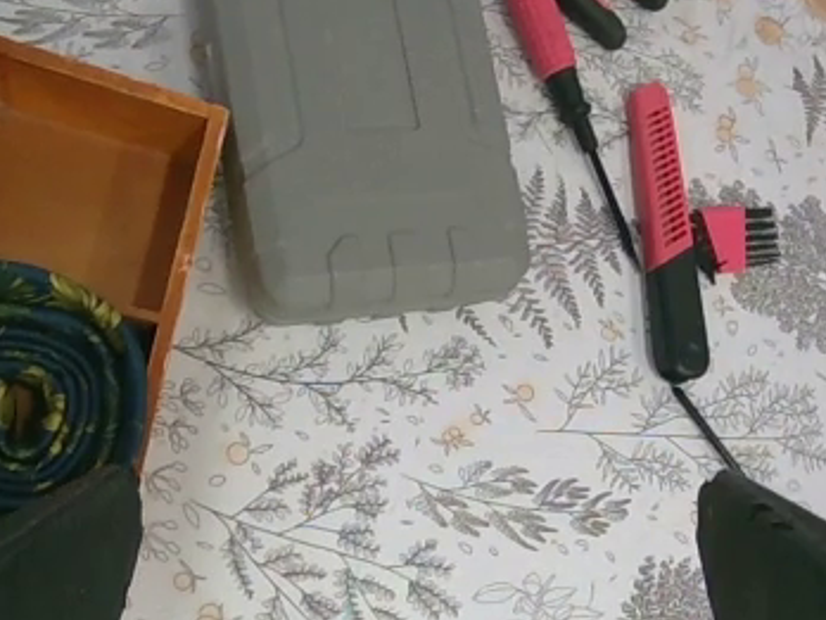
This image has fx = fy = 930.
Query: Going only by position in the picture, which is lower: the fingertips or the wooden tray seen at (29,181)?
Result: In the picture, the fingertips appear lower than the wooden tray seen at (29,181).
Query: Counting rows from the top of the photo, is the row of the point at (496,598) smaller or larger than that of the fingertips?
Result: The row number is larger for the point at (496,598).
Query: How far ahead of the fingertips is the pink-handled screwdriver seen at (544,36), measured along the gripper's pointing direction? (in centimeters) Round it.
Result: 33 cm along the approach axis.
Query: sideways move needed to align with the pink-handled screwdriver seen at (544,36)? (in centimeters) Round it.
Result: Maybe 6 cm to the right.
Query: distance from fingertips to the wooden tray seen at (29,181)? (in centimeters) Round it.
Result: Approximately 29 cm.
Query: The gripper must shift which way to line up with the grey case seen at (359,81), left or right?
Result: That's left.
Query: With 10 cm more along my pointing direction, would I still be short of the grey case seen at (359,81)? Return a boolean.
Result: true
